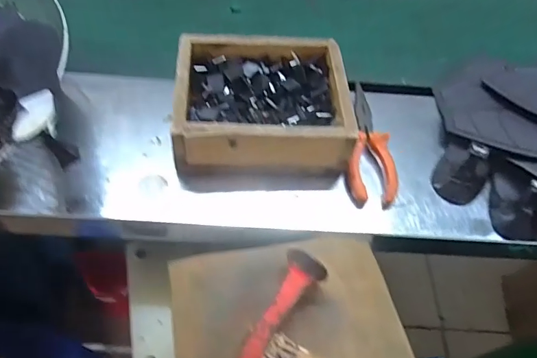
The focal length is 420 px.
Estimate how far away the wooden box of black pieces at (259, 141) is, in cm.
46.5
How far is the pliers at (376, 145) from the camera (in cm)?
46.9
